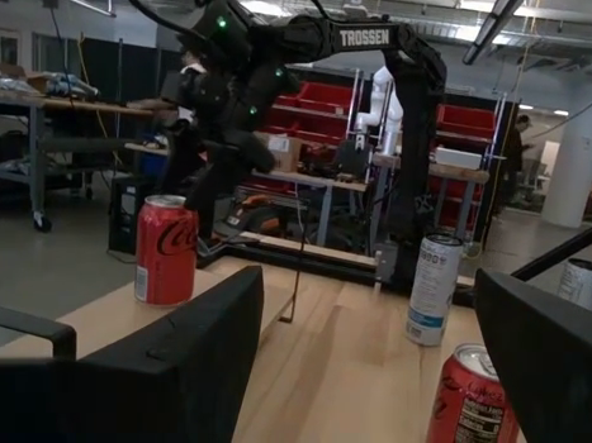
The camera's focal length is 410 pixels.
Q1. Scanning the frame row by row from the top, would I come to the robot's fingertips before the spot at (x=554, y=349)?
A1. Yes

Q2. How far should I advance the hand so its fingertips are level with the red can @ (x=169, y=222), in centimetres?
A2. 33.8 cm

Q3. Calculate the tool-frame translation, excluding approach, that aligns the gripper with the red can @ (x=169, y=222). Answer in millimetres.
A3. Left by 208 mm, down by 106 mm

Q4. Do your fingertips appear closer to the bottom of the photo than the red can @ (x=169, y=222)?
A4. Yes

